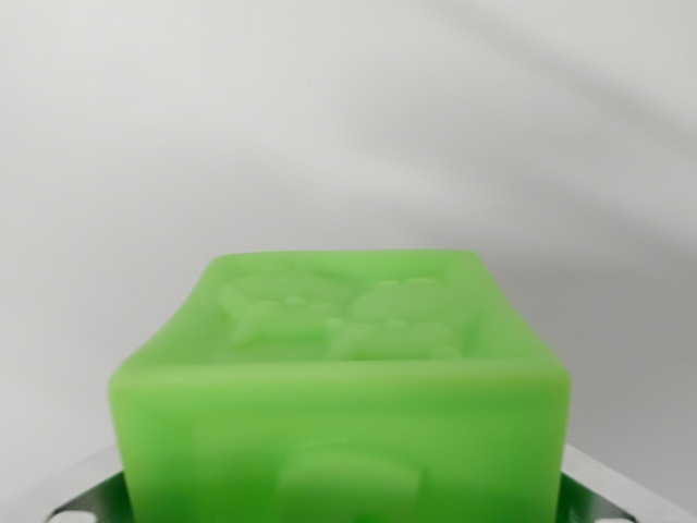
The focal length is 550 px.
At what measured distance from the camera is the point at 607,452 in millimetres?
260

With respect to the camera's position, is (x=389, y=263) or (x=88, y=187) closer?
(x=389, y=263)

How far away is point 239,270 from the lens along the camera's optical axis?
0.330 ft

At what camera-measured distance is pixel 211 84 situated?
0.21 m

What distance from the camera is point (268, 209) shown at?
0.23 m

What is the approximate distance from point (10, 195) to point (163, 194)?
6.2 centimetres

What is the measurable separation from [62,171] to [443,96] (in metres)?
0.15

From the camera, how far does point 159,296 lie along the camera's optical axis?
23.7 centimetres

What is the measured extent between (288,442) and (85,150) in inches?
7.50

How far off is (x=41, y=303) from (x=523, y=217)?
0.679ft

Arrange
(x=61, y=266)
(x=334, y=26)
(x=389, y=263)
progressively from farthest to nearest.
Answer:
(x=61, y=266) > (x=334, y=26) > (x=389, y=263)

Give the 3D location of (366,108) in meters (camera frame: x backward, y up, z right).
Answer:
(-0.216, 0.061, 0.004)

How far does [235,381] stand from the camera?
0.226 ft

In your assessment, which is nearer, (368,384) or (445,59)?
(368,384)

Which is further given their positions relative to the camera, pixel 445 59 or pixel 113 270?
pixel 113 270

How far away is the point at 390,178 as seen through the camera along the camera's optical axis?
22.4 centimetres

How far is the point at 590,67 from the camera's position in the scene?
21.3cm

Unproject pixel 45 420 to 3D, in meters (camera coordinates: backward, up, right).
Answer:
(-0.253, -0.071, -0.142)

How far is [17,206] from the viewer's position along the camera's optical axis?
0.741 feet

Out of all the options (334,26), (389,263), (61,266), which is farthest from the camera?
(61,266)

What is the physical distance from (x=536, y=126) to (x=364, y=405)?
180 millimetres

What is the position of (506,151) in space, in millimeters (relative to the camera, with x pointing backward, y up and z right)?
(-222, 45, 60)

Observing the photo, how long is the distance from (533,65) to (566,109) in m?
0.02
